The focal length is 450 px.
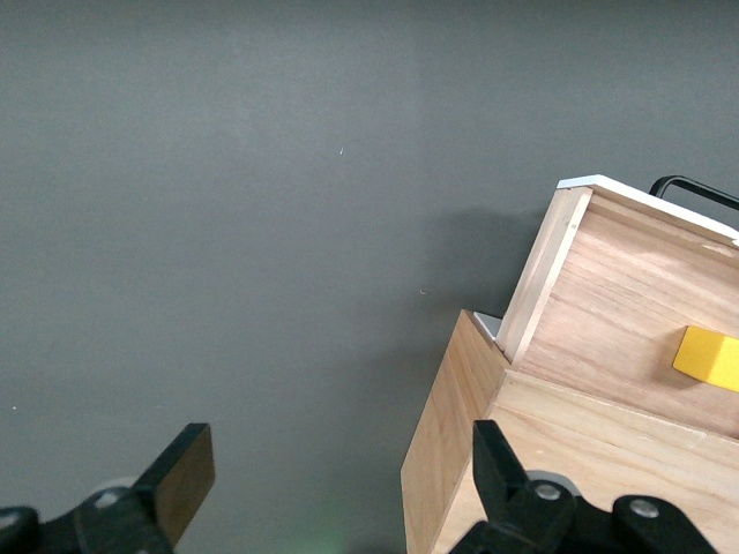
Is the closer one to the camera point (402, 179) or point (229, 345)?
point (402, 179)

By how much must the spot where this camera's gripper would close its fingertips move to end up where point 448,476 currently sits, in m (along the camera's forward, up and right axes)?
(0.276, -0.130, 0.085)

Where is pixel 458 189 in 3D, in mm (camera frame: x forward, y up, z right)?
(561, 115, 108)

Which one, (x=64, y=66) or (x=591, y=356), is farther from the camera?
(x=64, y=66)

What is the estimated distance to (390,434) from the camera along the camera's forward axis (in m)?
0.64

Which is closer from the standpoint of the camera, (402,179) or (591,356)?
(591,356)

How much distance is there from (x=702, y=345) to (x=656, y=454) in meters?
0.13

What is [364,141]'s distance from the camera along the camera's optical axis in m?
0.55

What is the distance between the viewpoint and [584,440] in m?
0.40

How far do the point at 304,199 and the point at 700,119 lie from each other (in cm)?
49.4

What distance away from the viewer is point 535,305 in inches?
16.25

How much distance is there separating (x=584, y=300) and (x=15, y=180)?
69.9 centimetres

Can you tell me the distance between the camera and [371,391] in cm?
62.1

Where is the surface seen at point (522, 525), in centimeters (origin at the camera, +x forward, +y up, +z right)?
(9.3, -5.1, 3.1)

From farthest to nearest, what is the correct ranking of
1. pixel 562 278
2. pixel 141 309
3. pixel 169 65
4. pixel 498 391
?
pixel 141 309 > pixel 169 65 > pixel 562 278 > pixel 498 391

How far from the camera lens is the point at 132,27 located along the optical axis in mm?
525

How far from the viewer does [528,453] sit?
400mm

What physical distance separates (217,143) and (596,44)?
18.48 inches

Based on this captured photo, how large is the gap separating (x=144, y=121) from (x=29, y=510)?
0.55 meters

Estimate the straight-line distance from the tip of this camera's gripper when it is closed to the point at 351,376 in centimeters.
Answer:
45.8

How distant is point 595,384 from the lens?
0.48 meters

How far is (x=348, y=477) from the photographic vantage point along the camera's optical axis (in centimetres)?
65.2

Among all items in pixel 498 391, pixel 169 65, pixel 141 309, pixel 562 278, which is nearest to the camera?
pixel 498 391

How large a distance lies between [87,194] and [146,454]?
1.226ft

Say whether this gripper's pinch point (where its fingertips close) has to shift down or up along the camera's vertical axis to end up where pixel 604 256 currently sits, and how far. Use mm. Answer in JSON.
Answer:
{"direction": "up", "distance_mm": 88}

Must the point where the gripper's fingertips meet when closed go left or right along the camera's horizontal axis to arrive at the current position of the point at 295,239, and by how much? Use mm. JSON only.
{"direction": "left", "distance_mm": 90}

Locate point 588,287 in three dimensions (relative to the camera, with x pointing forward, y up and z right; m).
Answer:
(0.463, -0.006, 0.223)
